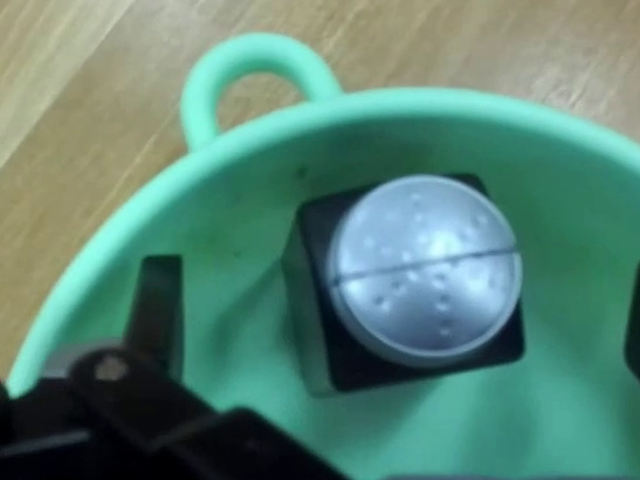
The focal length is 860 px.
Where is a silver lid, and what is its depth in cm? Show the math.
Pixel: (421, 266)
Opposite edges: (350, 332), (496, 209)
Span in the image = sqrt((496 - 350)**2 + (332 - 209)**2) = 191 px
Physical span ~ 3.4 cm
Distance from the camera = focal length * physical span / span in the image = 860 * 3.4 / 191 = 15.3 cm
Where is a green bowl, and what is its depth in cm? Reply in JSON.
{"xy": [541, 418], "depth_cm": 19.6}
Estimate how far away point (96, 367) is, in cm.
11.4
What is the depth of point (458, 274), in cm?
14.8
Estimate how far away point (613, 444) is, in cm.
18.9
